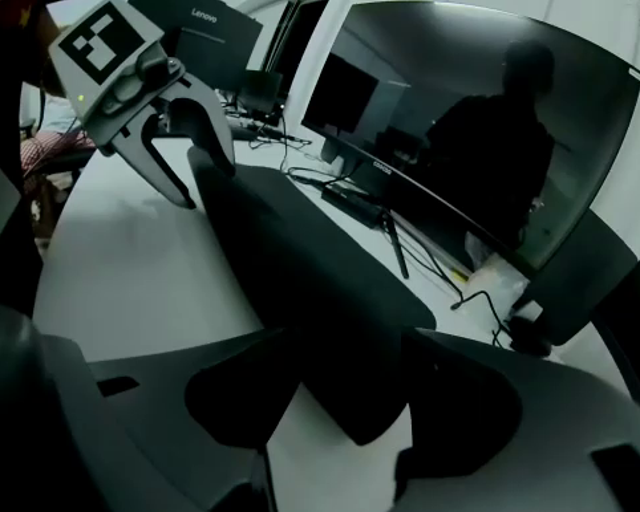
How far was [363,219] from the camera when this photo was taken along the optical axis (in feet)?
1.23

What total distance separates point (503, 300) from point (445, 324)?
10.2 cm

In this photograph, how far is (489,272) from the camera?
0.25 m

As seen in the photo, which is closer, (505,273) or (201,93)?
(201,93)

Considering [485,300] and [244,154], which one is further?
[244,154]

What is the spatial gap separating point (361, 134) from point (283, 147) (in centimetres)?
35.0

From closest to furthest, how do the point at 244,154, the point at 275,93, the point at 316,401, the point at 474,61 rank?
the point at 316,401, the point at 474,61, the point at 244,154, the point at 275,93

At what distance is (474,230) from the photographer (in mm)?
243

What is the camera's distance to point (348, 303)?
0.22 meters

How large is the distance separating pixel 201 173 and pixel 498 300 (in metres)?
0.53

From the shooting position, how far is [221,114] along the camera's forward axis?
0.17 metres

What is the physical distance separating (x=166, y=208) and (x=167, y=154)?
20.9cm

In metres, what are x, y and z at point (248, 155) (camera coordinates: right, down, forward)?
(-0.185, -0.248, 0.462)

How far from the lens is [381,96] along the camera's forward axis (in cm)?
30.1

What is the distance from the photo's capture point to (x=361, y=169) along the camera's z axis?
1.601 ft

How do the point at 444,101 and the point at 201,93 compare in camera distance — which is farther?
the point at 444,101

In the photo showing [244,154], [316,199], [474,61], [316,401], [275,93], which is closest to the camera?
[316,401]

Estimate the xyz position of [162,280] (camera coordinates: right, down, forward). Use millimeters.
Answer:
(-143, 25, 163)

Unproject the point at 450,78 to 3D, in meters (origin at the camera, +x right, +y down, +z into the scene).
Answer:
(0.200, -0.277, 0.202)

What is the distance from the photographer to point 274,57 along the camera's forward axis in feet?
3.63

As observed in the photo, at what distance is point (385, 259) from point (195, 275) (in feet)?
0.85

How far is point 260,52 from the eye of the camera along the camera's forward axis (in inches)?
44.98

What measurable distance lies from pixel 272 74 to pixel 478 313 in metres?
1.13
